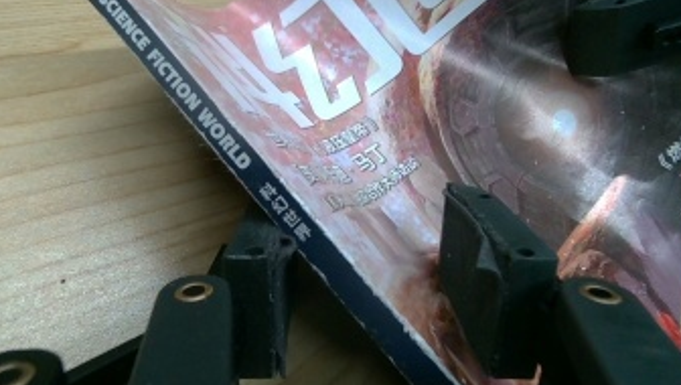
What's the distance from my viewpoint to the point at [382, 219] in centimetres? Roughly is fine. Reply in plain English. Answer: It's roughly 10 cm from the lens.
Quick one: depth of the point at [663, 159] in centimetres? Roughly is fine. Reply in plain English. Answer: It's roughly 14 cm from the lens.
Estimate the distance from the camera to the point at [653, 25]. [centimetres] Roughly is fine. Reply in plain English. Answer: It's roughly 12 cm from the lens.
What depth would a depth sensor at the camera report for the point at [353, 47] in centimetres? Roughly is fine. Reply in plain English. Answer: Somewhere near 14 cm.
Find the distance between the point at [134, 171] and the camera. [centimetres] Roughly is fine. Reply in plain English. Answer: I'd estimate 11 cm.
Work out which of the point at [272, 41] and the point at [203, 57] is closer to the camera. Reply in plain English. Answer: It looks like the point at [203, 57] is nearer.
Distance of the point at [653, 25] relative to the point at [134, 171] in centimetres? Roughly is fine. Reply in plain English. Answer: roughly 14 cm
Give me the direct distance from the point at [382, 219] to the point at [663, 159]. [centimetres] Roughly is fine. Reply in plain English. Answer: ~10 cm
